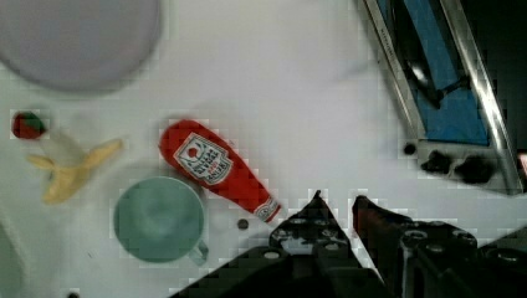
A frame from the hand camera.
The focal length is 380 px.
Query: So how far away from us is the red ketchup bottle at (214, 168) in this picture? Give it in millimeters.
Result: approx. 443 mm
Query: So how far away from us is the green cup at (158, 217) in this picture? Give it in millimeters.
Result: approx. 462 mm
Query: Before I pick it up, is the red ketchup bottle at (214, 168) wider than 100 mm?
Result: no
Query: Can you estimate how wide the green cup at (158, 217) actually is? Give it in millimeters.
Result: approx. 104 mm
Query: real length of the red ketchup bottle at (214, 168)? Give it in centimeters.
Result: approx. 16.6 cm
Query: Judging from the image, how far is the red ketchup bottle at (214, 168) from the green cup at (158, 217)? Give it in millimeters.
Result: approx. 95 mm
